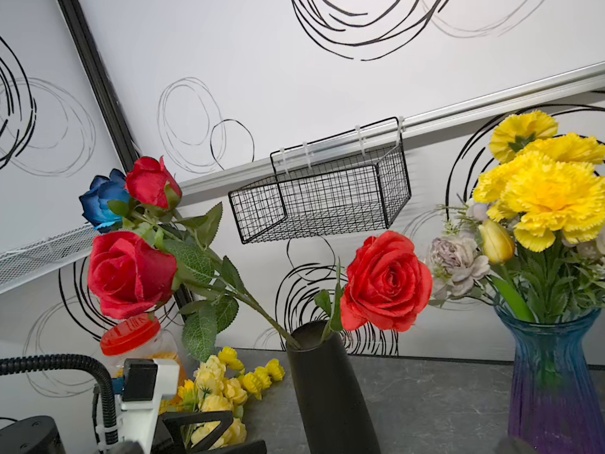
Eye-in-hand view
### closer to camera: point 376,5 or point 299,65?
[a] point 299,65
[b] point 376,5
b

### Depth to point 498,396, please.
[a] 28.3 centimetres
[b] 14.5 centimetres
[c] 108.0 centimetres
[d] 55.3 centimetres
d

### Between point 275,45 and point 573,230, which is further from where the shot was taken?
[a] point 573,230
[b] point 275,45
b

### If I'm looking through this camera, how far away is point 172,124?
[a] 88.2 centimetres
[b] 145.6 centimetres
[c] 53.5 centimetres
a

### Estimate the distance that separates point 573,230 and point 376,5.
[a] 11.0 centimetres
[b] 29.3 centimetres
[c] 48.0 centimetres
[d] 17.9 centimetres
c

